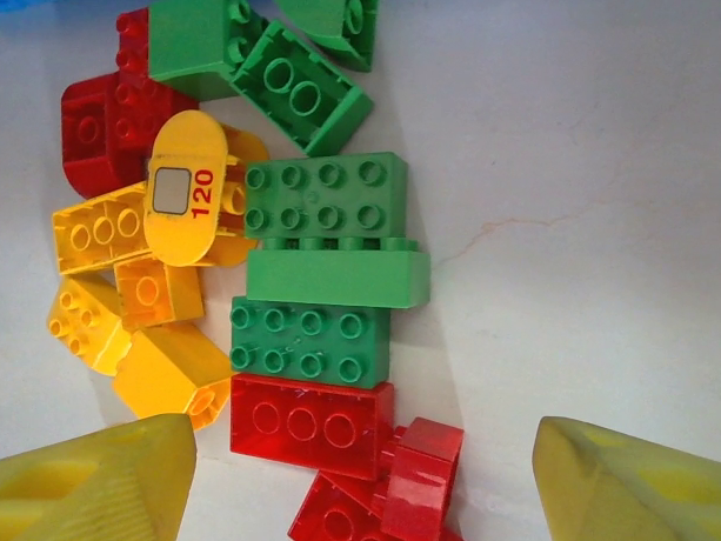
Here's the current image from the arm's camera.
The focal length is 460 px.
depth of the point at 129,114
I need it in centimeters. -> I'd estimate 21.3cm.
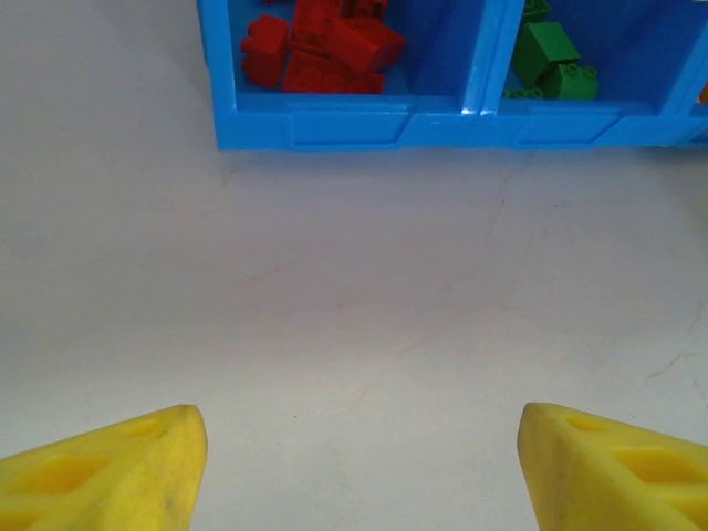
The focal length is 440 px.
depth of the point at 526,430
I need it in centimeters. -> I'd estimate 9.0cm.
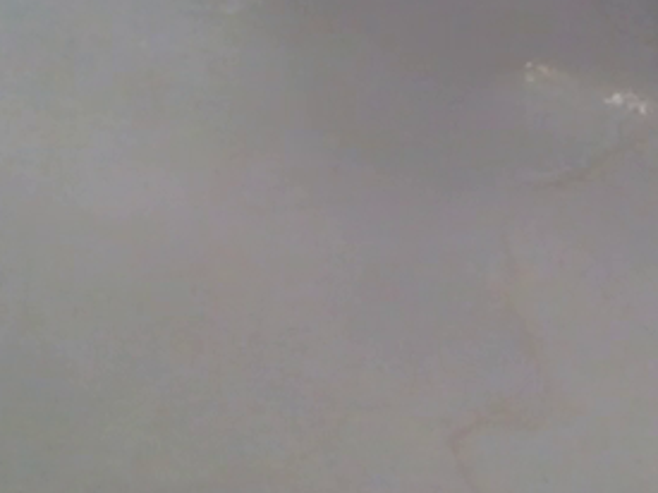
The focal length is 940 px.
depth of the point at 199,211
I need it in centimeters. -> I'd estimate 17.4cm.
